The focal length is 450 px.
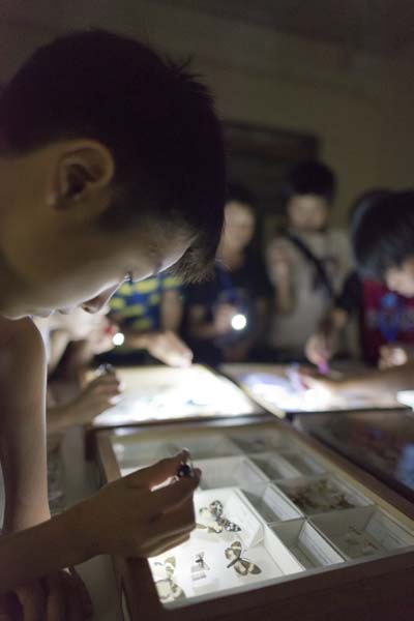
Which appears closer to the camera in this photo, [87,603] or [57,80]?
[57,80]

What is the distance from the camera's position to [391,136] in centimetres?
262

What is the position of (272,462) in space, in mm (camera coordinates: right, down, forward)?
(126, 292, 859)

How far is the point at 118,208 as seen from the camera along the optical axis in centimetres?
45

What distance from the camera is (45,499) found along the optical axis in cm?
61

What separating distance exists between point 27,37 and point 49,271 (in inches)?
12.7

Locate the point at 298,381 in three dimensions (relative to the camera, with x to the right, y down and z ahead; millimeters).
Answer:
(268, 207, 1305)

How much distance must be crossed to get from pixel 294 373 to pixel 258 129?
1.65 m

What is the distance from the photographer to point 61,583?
1.72 feet

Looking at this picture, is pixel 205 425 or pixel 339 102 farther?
pixel 339 102

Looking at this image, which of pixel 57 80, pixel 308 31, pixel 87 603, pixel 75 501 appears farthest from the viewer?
pixel 308 31

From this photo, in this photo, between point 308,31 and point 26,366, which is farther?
point 308,31

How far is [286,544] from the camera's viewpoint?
2.04 ft

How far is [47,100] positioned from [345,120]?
2.58 metres

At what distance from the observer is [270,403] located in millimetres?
1121

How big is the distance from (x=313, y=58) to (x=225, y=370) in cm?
189

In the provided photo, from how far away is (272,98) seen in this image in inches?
97.1

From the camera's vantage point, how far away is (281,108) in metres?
2.50

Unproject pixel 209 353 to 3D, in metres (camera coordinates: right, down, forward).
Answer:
(0.01, 0.16, 1.66)

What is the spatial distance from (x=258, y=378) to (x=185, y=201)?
94cm

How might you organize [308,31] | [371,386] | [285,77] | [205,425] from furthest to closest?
[285,77] → [308,31] → [371,386] → [205,425]

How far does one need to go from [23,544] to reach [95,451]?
0.36 m

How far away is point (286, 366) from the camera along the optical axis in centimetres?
146
